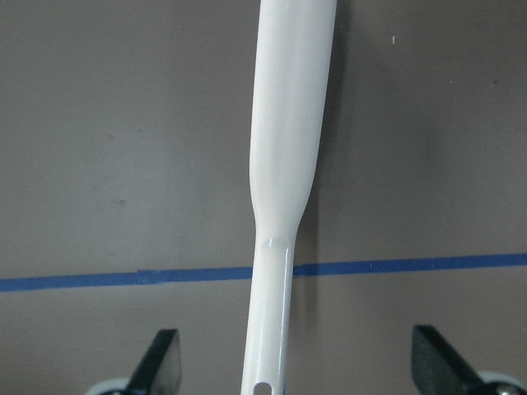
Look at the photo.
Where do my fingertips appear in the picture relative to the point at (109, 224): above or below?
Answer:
In the picture, the fingertips are below the point at (109, 224).
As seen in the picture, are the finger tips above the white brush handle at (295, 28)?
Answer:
No.
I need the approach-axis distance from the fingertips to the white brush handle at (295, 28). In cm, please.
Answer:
About 4.6 centimetres along the axis.
